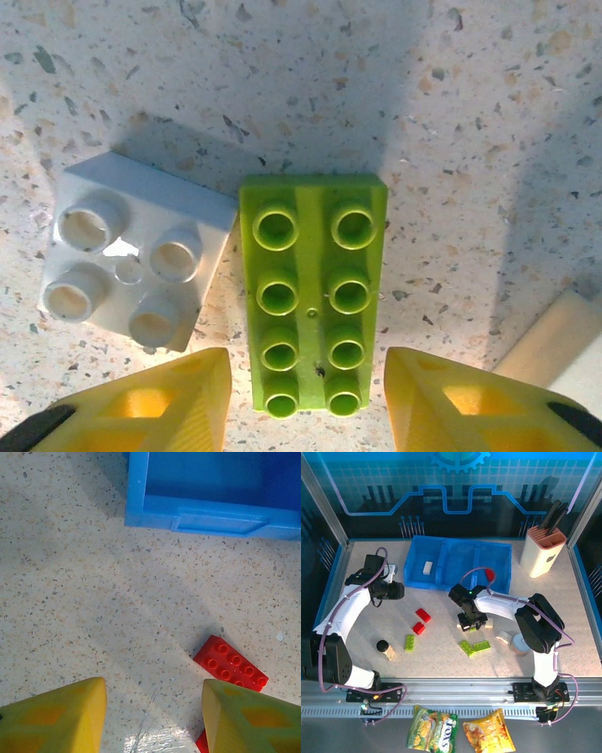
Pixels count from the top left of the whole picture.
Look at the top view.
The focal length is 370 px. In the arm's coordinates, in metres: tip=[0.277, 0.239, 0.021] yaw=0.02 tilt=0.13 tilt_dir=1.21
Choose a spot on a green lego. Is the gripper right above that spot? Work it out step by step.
Green lego: pixel (312, 291)
Where the gripper would land: (308, 366)
Error right in the image: about 0.000 m
Error up in the image: about 0.022 m
Image right, in the arm's axes = (cos(yaw), sin(yaw)) = (cos(0.02), sin(0.02)) = (1.000, 0.020)
Image up, in the arm's axes = (-sin(yaw), cos(yaw)) = (-0.020, 1.000)
Move = error right * image right + error up * image up = 0.000 * (1.000, 0.020) + 0.022 * (-0.020, 1.000) = (0.000, 0.022) m
New position = tip + move = (0.277, 0.239) + (0.000, 0.022) = (0.277, 0.261) m
Distance to move = sqrt(0.000^2 + 0.022^2) = 0.022 m
Lined up (within 0.02 m)? 0.022 >= 0.02, so no
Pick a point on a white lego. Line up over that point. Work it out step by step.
White lego: pixel (132, 255)
Where the gripper would land: (308, 366)
Error right in the image: about -0.034 m
Error up in the image: about 0.036 m
Image right, in the arm's axes = (cos(yaw), sin(yaw)) = (cos(0.02), sin(0.02)) = (1.000, 0.020)
Image up, in the arm's axes = (-sin(yaw), cos(yaw)) = (-0.020, 1.000)
Move = error right * image right + error up * image up = -0.034 * (1.000, 0.020) + 0.036 * (-0.020, 1.000) = (-0.035, 0.035) m
New position = tip + move = (0.277, 0.239) + (-0.035, 0.035) = (0.242, 0.274) m
Distance to move = sqrt((-0.035)^2 + 0.035^2) = 0.049 m
Lined up before the move (within 0.02 m)? 0.049 >= 0.02, so no
